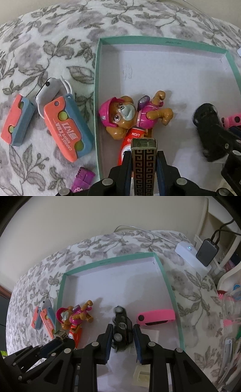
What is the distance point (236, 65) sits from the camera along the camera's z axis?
227mm

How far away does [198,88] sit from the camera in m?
0.192

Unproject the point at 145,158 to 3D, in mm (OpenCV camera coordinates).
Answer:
(19, 47, 100)

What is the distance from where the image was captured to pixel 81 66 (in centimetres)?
20.9

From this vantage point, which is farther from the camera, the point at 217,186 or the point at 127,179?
the point at 217,186

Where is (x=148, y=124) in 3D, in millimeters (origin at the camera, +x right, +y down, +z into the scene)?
(29, 27, 141)

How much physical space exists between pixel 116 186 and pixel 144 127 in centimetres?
8.0

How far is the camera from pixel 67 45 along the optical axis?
0.748ft

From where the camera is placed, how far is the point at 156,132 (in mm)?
166

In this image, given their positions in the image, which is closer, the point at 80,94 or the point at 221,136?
the point at 221,136

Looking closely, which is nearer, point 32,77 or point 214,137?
point 214,137

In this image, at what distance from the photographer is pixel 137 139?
0.108m

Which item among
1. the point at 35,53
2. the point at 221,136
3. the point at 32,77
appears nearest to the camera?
the point at 221,136

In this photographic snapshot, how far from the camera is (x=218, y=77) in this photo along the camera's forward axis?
0.671 ft

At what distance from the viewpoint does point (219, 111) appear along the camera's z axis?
0.178 metres

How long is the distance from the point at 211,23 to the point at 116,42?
0.284 meters

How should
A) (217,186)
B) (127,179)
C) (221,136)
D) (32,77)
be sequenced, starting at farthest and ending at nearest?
(32,77), (217,186), (221,136), (127,179)

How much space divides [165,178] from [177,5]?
422 millimetres

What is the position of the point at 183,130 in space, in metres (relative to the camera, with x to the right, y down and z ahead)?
(0.082, 0.042, 0.167)

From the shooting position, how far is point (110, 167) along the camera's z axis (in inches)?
5.83

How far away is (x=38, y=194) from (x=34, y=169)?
0.036 m

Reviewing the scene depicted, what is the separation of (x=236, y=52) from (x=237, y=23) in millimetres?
199

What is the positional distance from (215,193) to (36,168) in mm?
200
